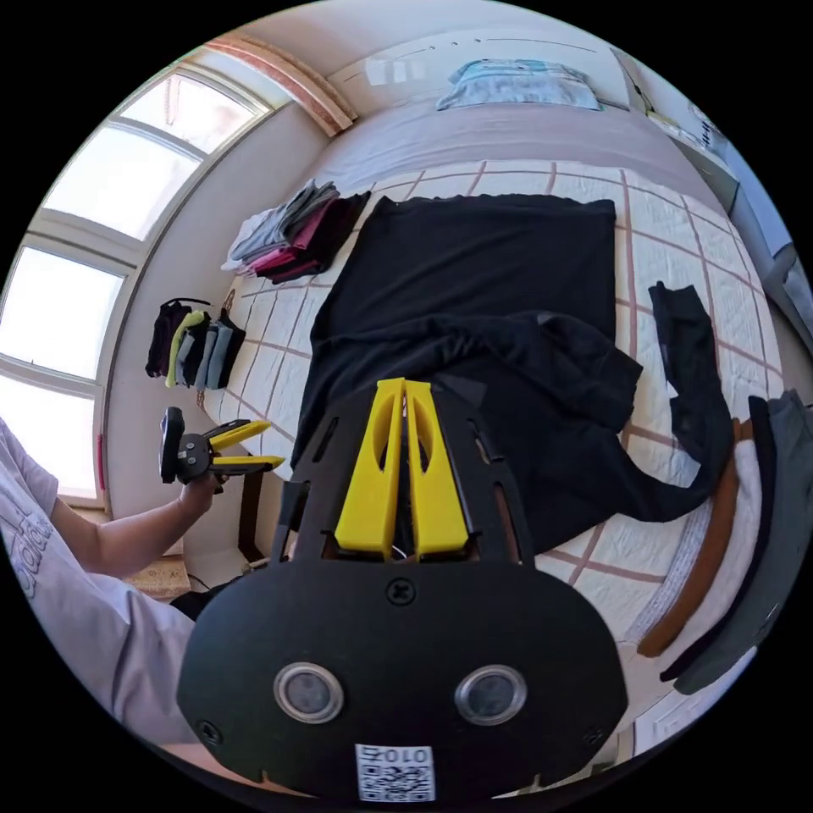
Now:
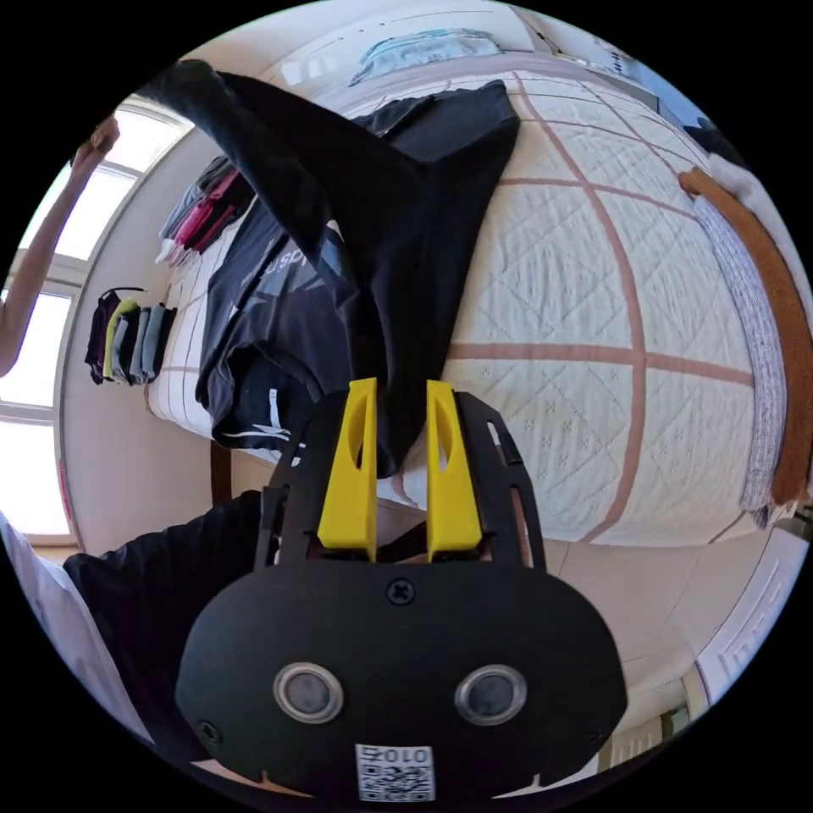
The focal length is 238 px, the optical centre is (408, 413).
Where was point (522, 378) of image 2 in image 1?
hidden
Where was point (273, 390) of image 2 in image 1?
hidden
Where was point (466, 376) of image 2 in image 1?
hidden
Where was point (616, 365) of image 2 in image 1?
[568, 563]
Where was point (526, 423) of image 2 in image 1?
hidden
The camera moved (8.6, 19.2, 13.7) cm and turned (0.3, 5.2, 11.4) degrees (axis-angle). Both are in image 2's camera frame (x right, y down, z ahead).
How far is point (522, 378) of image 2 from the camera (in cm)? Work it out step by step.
In image 1: hidden, so can't triangulate
Depth ≈ 15.4 cm
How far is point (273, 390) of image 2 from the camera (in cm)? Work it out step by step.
In image 1: hidden, so can't triangulate
Depth ≈ 24.1 cm
